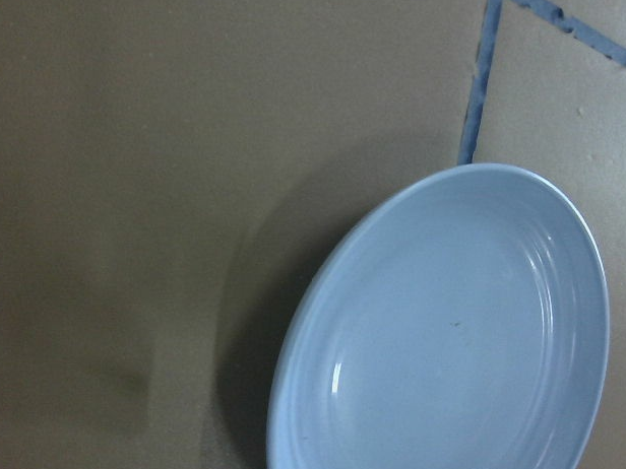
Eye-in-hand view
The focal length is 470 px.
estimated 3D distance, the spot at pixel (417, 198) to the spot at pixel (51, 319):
136 millimetres.
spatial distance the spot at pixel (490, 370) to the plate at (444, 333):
41 millimetres.
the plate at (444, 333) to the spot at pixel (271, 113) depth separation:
51 millimetres.
